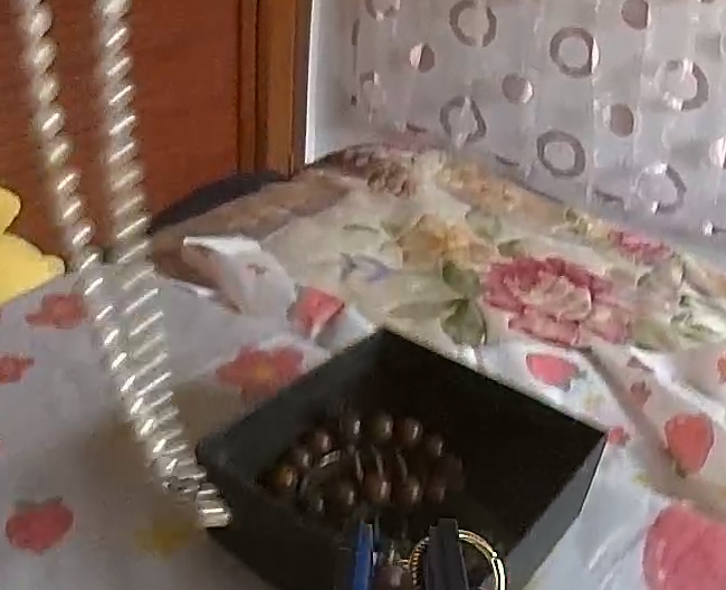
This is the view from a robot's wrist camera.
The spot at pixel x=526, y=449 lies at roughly 0.31 m from the camera.
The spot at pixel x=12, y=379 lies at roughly 0.39 m from the camera.
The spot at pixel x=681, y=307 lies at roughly 1.07 m from the camera.
